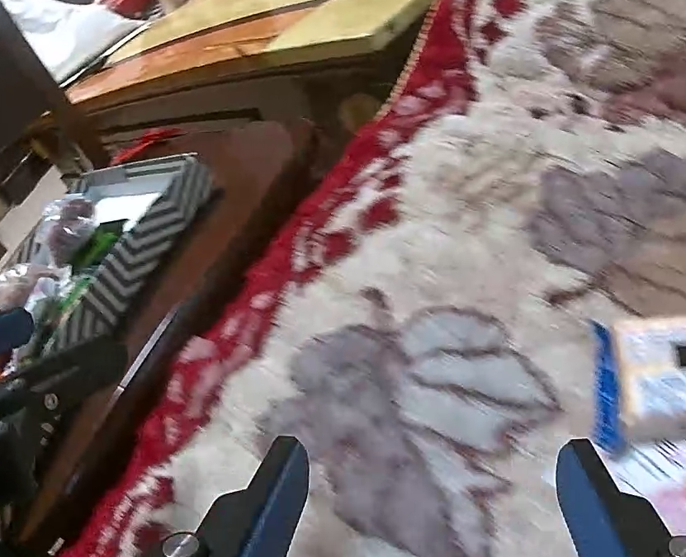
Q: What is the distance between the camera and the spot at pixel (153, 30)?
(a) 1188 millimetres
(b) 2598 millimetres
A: (a) 1188 millimetres
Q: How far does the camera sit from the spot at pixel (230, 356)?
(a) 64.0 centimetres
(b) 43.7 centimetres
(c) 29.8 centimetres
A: (c) 29.8 centimetres
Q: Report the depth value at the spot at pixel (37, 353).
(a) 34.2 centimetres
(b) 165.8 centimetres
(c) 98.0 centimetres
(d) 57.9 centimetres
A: (a) 34.2 centimetres
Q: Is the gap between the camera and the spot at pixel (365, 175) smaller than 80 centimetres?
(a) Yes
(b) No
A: (a) Yes
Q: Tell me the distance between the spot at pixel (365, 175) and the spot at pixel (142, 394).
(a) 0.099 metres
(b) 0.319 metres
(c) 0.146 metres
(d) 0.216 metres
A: (d) 0.216 metres
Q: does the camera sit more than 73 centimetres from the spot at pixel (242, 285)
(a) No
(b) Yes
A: (a) No
